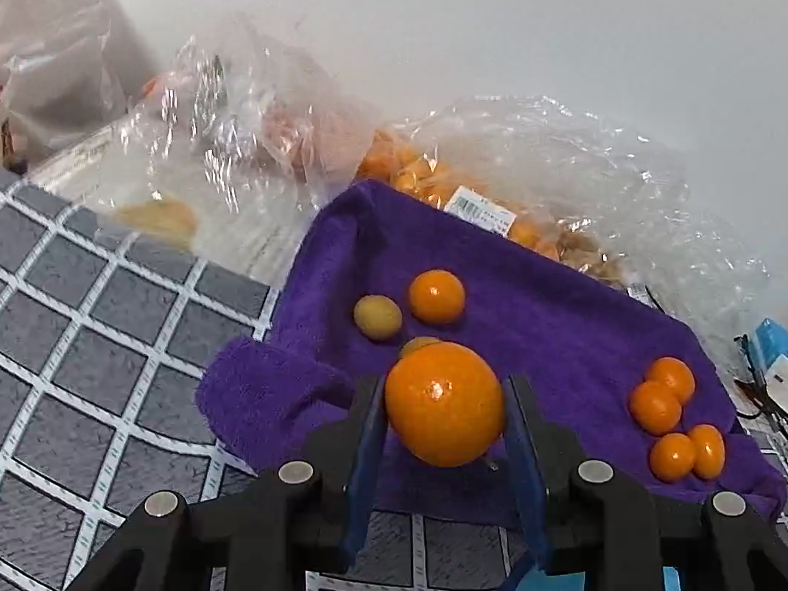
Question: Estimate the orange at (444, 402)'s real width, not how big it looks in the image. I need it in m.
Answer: 0.028 meters

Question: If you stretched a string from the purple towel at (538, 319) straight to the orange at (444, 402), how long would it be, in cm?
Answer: 24.6 centimeters

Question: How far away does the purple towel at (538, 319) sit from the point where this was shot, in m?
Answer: 0.338 meters

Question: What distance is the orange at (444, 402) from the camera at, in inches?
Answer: 4.1 inches

